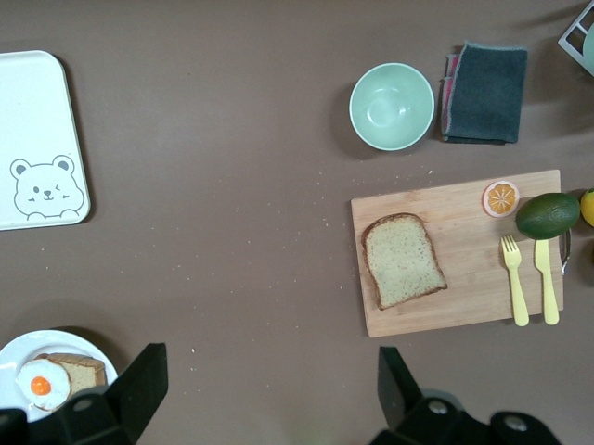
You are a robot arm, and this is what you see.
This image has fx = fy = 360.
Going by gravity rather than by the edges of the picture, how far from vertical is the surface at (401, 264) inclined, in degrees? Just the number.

90

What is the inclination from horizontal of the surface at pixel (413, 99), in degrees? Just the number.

51

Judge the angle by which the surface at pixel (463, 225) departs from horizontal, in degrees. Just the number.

1

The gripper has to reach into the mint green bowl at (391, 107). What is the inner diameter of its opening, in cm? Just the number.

11

